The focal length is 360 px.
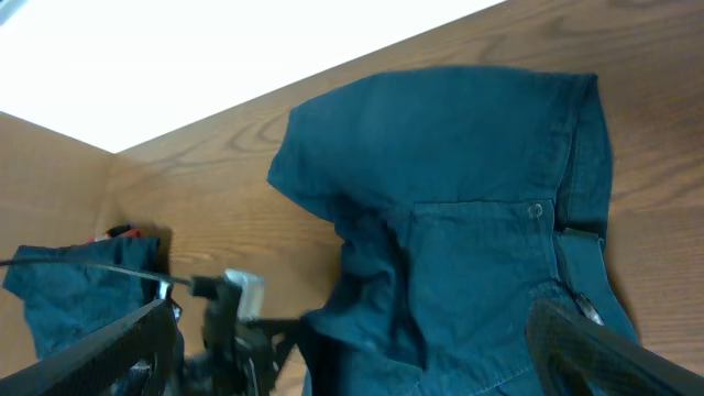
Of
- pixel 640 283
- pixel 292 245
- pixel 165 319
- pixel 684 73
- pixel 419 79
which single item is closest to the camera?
pixel 165 319

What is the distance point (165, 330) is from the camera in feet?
0.303

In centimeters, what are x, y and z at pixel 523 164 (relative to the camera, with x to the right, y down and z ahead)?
(22.3, -4.1, 45.6)

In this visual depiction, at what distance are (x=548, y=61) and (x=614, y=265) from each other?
279mm

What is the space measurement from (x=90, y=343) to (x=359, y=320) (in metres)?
0.415

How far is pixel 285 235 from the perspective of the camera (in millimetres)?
626

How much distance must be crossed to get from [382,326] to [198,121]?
68.2 cm

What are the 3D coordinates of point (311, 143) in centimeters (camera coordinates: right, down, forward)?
(-6.6, -9.4, 63.8)

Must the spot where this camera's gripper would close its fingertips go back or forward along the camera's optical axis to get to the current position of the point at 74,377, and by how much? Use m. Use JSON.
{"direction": "back", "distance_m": 0.031}

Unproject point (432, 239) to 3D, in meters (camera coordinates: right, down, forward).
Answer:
(0.115, 0.059, 0.488)

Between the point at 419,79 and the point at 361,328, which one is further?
the point at 419,79

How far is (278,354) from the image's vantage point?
0.389 meters

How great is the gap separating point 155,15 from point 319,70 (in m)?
0.292

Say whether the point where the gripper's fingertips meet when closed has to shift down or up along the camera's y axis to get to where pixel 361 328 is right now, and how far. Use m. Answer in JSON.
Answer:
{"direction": "down", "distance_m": 0.134}

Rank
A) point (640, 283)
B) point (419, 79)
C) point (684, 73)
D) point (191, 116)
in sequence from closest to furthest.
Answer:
point (640, 283)
point (684, 73)
point (419, 79)
point (191, 116)

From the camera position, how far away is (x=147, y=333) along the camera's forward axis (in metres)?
0.085

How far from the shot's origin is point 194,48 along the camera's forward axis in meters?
0.649

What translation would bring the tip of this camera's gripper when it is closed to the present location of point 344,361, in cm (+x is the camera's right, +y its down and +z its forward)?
(-0.5, 19.6, 40.3)

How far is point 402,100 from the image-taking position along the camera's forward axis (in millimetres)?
567

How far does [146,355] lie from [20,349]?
104.8 centimetres

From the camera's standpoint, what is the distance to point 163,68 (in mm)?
702

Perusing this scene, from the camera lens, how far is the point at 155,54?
2.183ft

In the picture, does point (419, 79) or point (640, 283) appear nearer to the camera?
point (640, 283)

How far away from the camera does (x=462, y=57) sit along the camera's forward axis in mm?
552

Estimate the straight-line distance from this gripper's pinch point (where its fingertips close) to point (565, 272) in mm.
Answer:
388

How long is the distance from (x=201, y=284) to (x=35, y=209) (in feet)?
2.704

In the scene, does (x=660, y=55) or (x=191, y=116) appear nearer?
(x=660, y=55)
